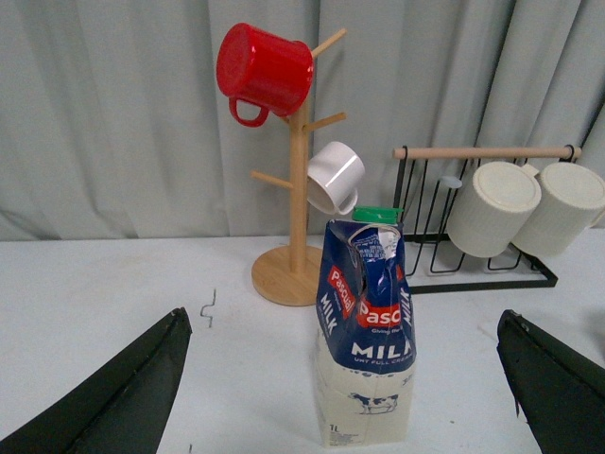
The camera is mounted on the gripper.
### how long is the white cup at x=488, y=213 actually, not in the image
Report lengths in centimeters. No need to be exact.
12

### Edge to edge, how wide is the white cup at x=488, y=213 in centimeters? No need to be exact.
7

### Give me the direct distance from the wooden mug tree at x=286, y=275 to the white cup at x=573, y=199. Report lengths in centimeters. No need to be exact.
34

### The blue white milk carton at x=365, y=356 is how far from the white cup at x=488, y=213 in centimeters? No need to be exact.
25

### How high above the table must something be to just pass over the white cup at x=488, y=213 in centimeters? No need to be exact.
17

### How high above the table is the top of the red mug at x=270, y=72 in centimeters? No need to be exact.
30

